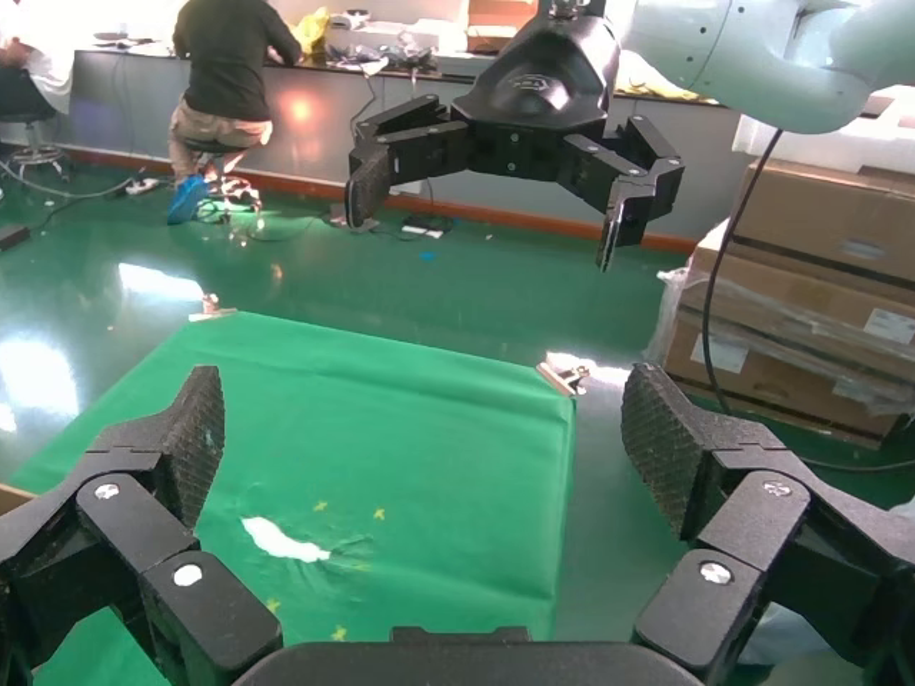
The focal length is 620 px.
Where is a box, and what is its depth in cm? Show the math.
Position in the image: (882, 235)
Edges: (859, 289), (887, 178)
Span in the image = sqrt((887 - 859)**2 + (289 - 178)**2) = 114 px
Physical span ~ 29.4 cm
Depth = focal length * physical span / span in the image = 620 * 29.4 / 114 = 159.9 cm
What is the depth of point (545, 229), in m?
3.422
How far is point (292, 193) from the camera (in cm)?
376.9
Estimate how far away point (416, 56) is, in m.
3.113
